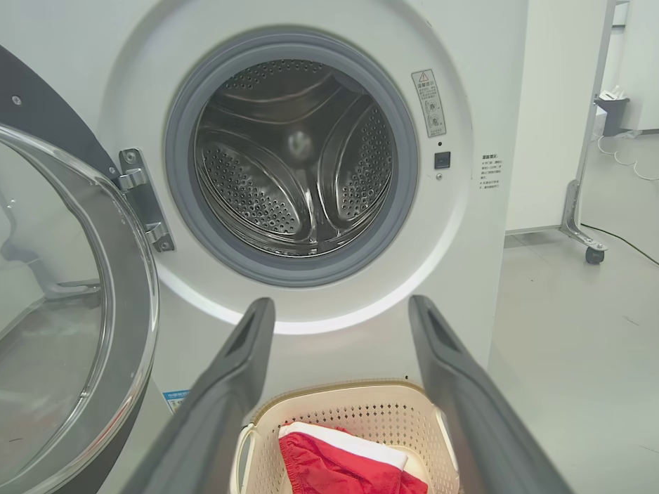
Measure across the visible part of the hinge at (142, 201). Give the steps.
Actual size ≈ 13.4 cm
Edge pixels: (123, 150), (161, 252)
Size in the image = √((161 - 123)² + (252 - 150)²) = 109 px
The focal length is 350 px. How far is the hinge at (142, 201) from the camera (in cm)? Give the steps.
Depth = focal length · actual size / size in the image = 350 · 13.4 / 109 = 43.0 cm
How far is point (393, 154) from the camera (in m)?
0.449
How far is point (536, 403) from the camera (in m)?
0.621
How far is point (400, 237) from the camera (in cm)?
48.8
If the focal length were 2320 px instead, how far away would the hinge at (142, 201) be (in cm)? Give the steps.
Depth = focal length · actual size / size in the image = 2320 · 13.4 / 109 = 285.2 cm
